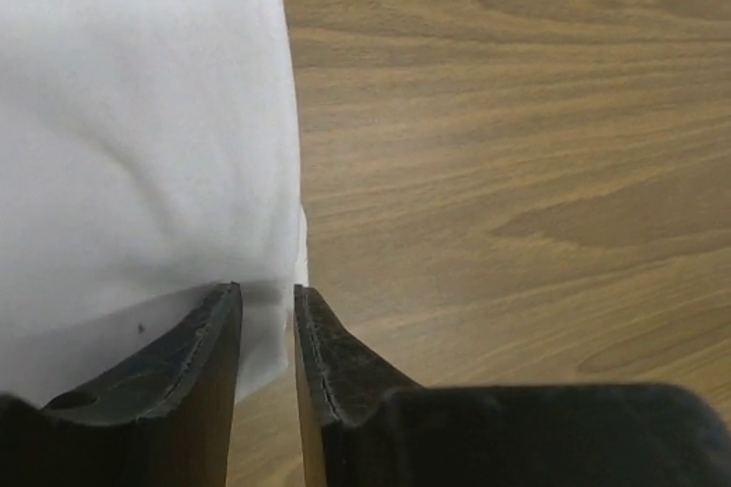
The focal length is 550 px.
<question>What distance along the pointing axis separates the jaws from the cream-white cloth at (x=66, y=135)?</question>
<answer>1.0in</answer>
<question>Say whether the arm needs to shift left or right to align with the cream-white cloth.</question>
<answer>left</answer>
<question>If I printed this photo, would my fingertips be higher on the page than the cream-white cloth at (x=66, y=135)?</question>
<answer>no</answer>
